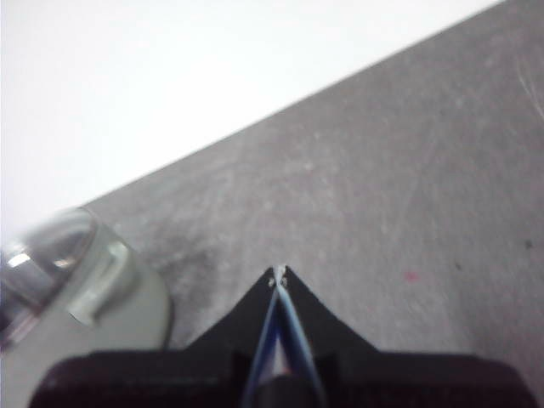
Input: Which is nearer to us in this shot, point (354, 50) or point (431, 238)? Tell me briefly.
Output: Point (431, 238).
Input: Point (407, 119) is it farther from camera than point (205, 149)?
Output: No
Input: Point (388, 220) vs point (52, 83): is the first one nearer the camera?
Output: Yes
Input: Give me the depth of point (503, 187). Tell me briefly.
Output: 13.6 inches or so.
